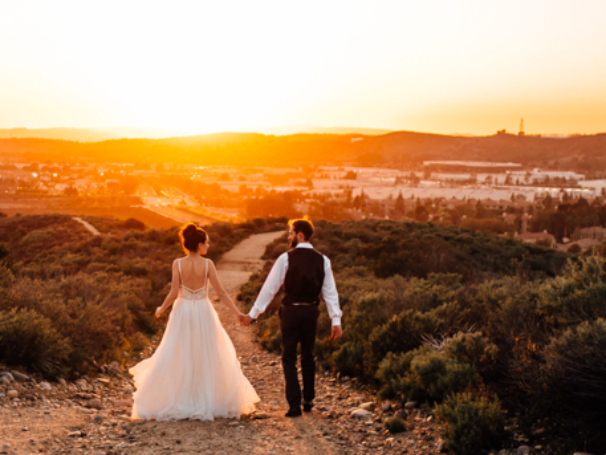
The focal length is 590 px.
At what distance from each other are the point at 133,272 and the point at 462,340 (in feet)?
53.5

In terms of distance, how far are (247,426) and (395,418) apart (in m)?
1.55

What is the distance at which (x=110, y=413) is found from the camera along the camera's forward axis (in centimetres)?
654

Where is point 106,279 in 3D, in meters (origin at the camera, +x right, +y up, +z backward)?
(-6.05, -1.60, -17.59)

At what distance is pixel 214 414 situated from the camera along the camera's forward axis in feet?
20.7

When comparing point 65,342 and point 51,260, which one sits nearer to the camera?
point 65,342

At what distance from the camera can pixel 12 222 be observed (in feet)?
154

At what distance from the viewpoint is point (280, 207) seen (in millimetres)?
78194

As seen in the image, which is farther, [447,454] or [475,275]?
[475,275]

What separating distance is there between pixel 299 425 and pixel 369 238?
2825 centimetres

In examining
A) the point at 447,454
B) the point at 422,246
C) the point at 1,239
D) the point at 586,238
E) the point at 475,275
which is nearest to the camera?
the point at 447,454

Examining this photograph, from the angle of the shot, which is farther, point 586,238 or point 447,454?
point 586,238

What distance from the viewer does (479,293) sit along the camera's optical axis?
398 inches

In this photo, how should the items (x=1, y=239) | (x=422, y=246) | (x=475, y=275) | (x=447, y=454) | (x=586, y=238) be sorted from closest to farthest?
(x=447, y=454)
(x=475, y=275)
(x=422, y=246)
(x=1, y=239)
(x=586, y=238)

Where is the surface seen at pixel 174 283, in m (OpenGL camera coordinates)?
(-1.46, -0.63, -6.54)

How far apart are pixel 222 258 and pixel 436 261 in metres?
13.2

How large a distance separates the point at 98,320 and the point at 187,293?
11.6 feet

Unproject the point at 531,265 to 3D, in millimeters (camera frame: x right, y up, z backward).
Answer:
(10737, -1821, -29178)

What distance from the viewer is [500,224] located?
259 ft

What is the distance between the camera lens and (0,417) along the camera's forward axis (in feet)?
18.5

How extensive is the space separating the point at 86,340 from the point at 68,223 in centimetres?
3990

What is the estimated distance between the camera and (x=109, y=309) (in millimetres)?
10677

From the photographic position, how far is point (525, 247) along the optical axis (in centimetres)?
3659
